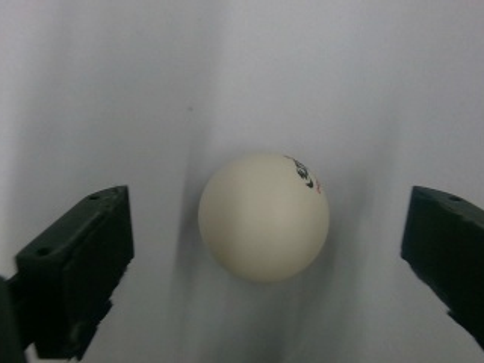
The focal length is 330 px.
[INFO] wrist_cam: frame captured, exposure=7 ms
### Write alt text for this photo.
A pale ball with a small printed mark lies on a plain light surface between dark gripper fingers.

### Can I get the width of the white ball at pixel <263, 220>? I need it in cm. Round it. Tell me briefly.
Around 4cm, I'd say.

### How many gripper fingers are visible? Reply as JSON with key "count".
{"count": 2}

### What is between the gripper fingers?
An off-white ball

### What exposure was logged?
The logged exposure was 7 ms.

